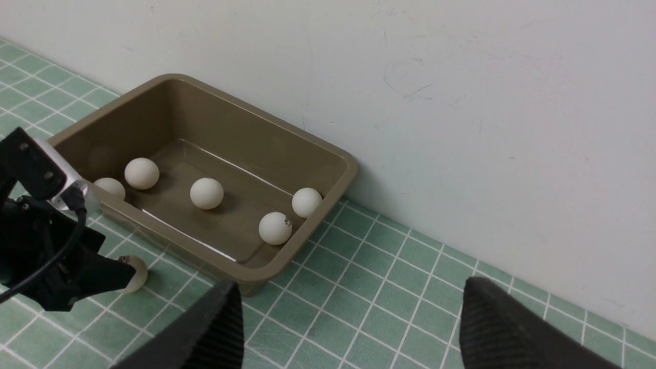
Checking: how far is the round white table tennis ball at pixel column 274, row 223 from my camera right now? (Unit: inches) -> The camera is 21.7 inches from the round white table tennis ball at pixel column 274, row 223.
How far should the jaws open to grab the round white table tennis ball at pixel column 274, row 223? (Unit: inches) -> About 1.5 inches, judging by the image.
